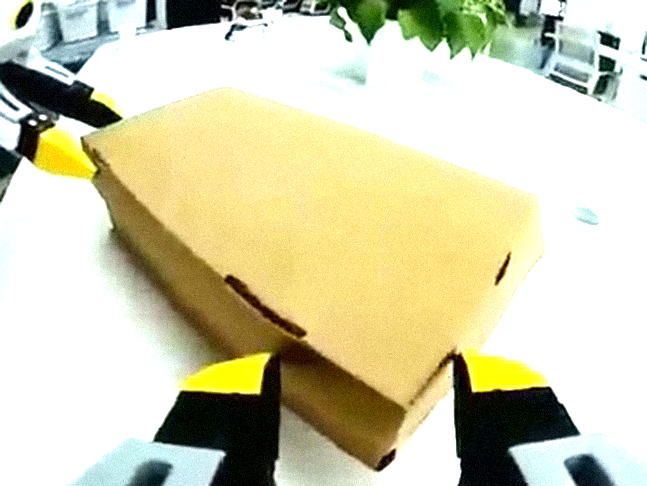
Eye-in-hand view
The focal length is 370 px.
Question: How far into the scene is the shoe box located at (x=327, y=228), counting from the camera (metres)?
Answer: 0.159

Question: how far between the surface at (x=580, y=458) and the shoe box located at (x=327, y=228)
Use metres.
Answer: 0.128

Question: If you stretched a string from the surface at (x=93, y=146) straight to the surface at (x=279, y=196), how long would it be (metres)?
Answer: 0.167

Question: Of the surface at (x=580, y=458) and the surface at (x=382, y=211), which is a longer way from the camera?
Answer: surface at (x=382, y=211)

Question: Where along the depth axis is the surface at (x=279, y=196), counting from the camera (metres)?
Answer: 0.179

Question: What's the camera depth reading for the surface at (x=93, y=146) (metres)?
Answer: 0.233

